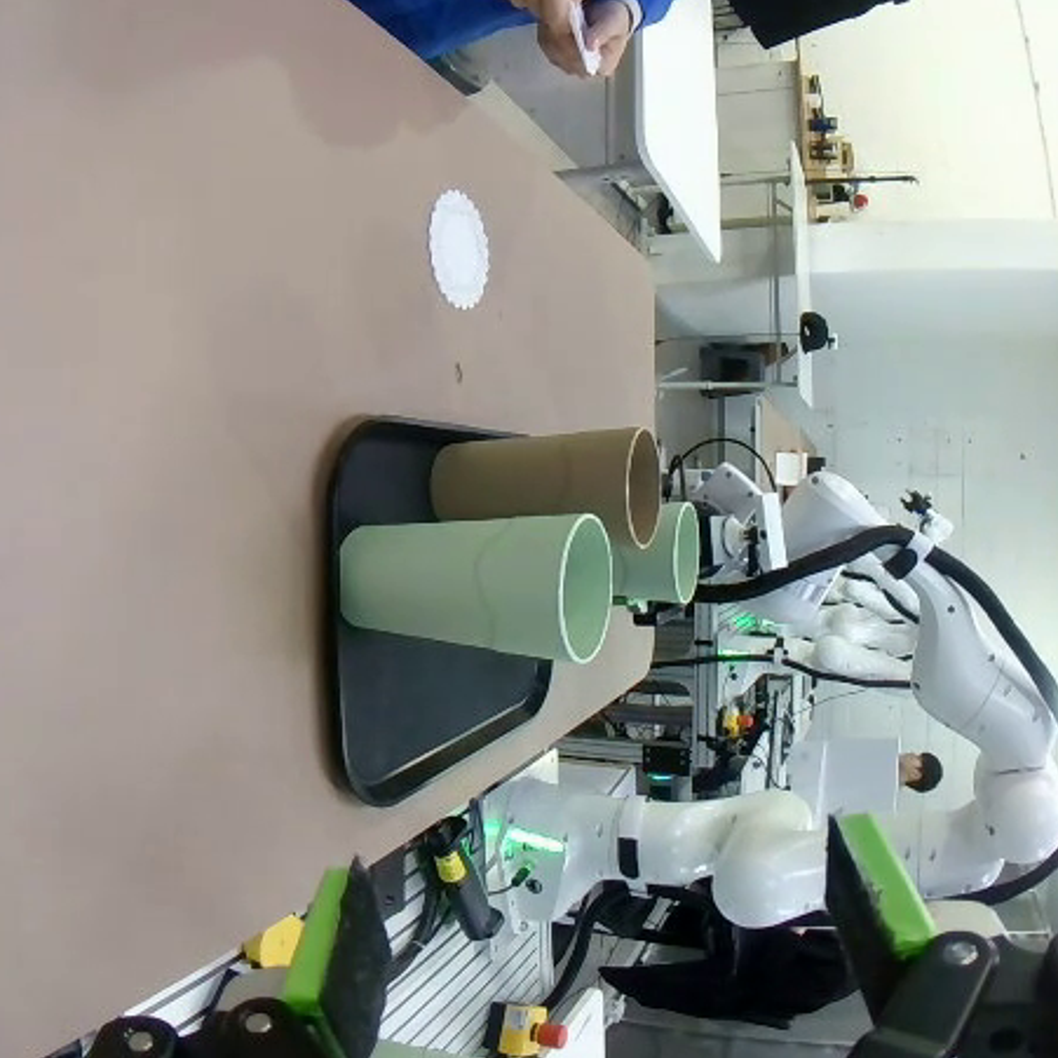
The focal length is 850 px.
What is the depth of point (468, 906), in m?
0.93
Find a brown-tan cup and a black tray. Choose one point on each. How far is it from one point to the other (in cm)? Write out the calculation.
Brown-tan cup: at (573, 472), depth ≈ 56.1 cm
Black tray: at (418, 704), depth ≈ 60.6 cm
Difference in the image plane ≈ 20.4 cm
Depth difference = 60.6 − 56.1 = 4.5 cm
Straight-line distance = √(difference in the image plane² + depth difference²) = √(20.4² + 4.5²) = 20.9 cm
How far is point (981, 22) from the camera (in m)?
3.52
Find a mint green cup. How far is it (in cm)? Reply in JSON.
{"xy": [658, 571], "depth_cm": 63.9}
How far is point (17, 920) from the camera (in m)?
0.28
